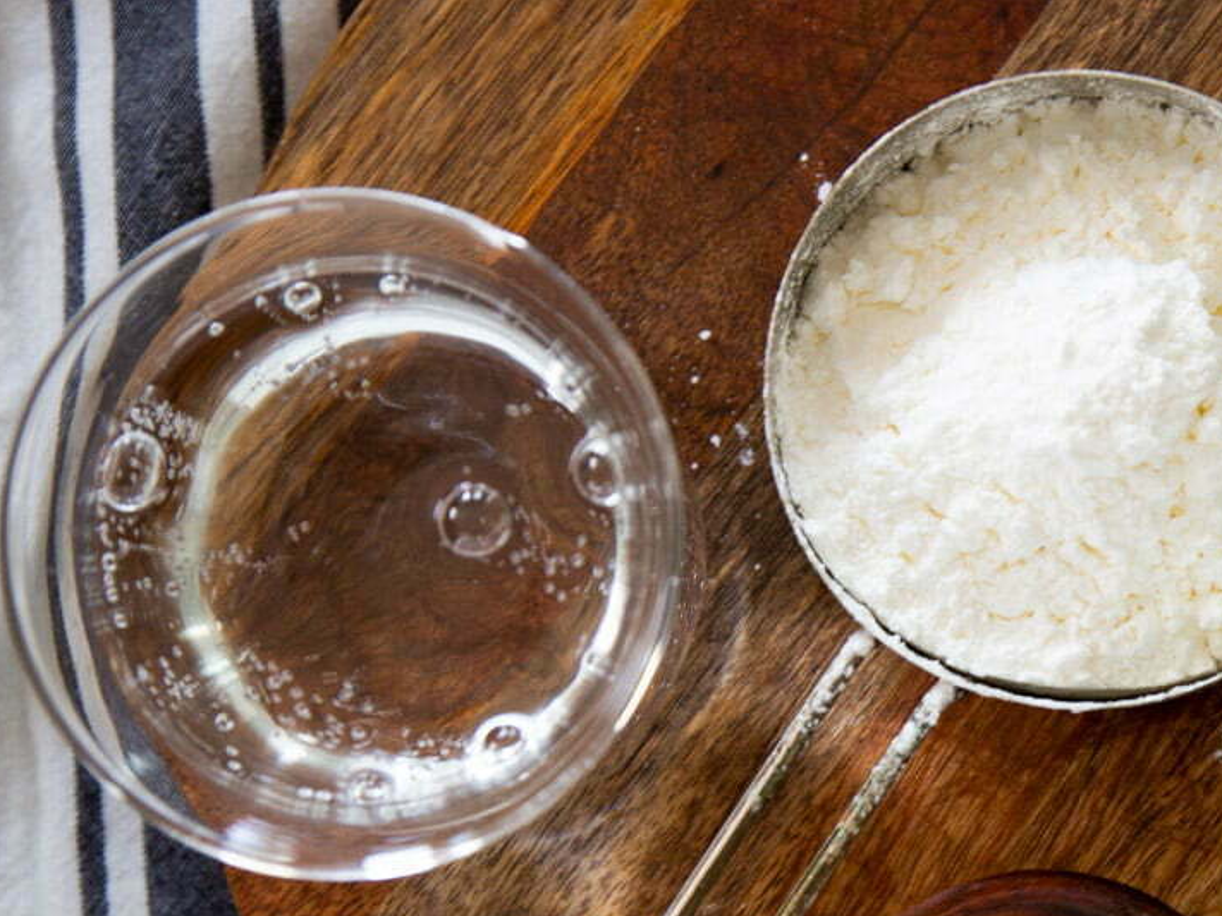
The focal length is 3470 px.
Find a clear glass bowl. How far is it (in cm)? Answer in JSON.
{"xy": [342, 537], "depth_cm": 48.9}
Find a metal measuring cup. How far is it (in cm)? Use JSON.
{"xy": [873, 626], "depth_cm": 47.0}
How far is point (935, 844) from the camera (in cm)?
49.2
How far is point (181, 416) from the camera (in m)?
0.49
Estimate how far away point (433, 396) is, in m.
0.49
